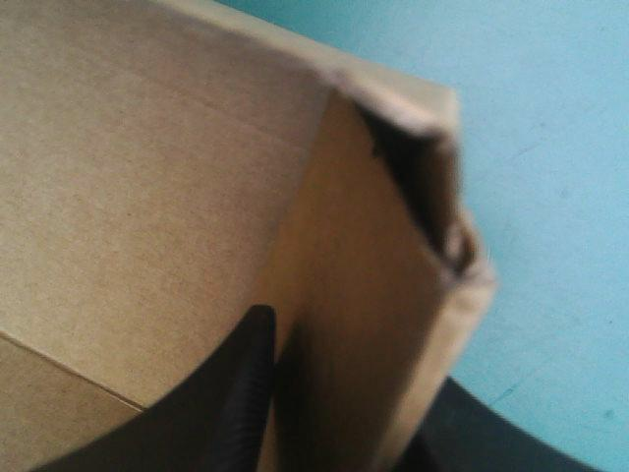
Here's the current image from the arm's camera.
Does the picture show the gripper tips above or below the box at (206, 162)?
below

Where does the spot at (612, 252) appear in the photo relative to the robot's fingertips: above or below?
above

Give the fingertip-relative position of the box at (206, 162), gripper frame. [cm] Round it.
left: 4, up: 2, forward: 8

